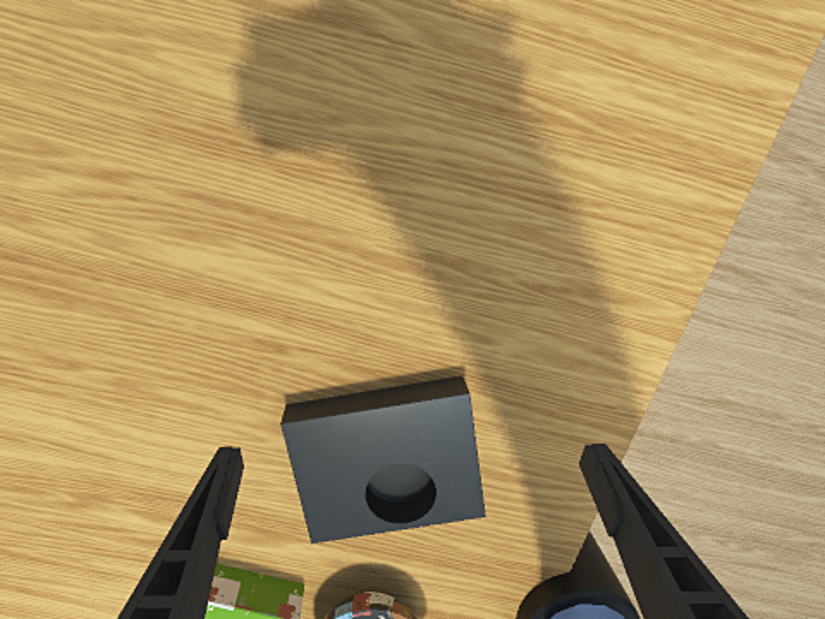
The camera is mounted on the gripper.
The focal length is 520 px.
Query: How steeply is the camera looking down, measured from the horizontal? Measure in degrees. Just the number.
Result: 71
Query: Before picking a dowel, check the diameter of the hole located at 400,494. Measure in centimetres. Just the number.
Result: 5
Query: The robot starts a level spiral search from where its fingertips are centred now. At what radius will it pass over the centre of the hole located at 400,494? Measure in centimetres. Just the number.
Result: 15
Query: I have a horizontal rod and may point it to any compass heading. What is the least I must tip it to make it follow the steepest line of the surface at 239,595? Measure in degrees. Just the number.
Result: 90
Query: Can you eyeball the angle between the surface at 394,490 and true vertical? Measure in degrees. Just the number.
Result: 90
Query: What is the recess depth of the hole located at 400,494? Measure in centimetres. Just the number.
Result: 2
